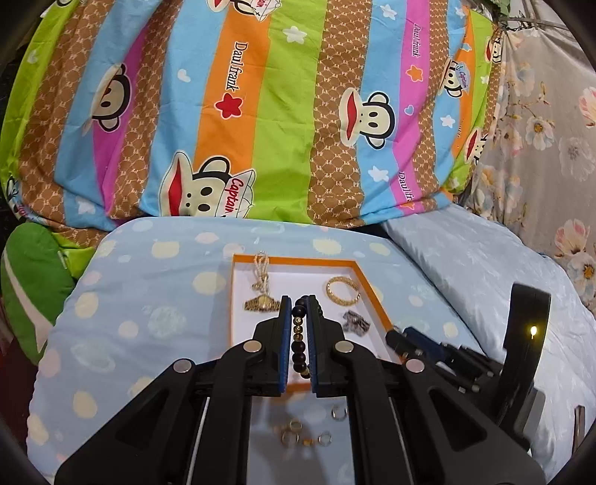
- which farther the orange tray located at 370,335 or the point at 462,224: The point at 462,224
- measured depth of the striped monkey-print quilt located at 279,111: 19 inches
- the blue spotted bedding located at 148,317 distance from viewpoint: 9 inches
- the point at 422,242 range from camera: 20 inches
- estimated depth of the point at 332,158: 22 inches
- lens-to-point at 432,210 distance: 28 inches
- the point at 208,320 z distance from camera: 10 inches
